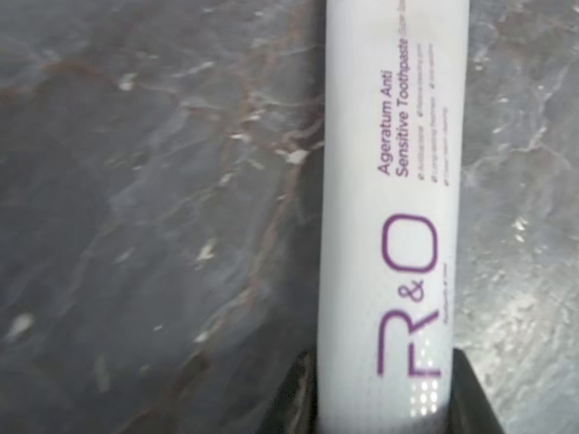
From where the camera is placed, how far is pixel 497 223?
11.2 cm

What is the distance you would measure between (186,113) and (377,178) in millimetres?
58

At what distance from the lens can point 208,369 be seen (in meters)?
0.11

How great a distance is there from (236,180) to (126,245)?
3.0 centimetres

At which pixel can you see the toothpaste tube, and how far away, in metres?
(395,117), 0.091 metres

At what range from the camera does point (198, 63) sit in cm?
11.6

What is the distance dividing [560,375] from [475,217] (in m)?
0.05

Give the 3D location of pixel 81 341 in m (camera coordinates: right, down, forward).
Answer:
(-0.046, 0.026, 0.110)

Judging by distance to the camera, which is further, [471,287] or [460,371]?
[471,287]

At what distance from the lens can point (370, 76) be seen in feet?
0.32

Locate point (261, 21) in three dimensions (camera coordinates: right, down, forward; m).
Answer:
(-0.008, -0.055, 0.117)

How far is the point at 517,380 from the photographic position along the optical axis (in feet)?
0.35

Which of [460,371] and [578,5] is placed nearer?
[460,371]

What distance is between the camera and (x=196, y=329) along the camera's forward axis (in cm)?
11.0

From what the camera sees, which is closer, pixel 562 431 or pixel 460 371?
pixel 460 371

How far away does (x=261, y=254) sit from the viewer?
0.11 m

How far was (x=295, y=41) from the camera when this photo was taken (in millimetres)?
117

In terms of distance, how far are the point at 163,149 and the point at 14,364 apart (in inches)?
2.13
